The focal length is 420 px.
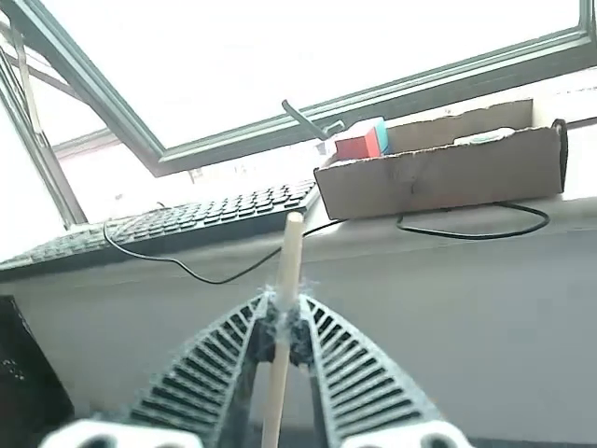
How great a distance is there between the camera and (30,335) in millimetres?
633

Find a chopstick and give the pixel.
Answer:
(292, 246)

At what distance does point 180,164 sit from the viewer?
85.8 centimetres

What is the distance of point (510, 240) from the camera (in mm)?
341

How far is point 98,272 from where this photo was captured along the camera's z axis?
49.0 centimetres

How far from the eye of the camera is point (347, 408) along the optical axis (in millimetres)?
88

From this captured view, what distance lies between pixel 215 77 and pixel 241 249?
45.5 centimetres

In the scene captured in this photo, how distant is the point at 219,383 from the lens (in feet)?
0.30

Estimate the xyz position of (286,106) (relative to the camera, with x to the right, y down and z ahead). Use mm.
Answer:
(-34, -175, 626)

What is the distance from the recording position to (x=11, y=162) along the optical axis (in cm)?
64.4

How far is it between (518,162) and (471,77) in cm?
36.0

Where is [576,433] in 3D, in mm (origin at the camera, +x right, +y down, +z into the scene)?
(258, 202, 403)

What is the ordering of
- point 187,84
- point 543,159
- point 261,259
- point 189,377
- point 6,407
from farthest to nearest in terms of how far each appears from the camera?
1. point 187,84
2. point 6,407
3. point 261,259
4. point 543,159
5. point 189,377

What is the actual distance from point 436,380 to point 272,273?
0.20 metres

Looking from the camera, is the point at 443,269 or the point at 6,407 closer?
the point at 443,269

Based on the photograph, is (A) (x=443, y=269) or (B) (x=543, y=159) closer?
(B) (x=543, y=159)

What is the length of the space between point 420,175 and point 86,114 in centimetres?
102.8

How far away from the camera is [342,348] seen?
0.10m
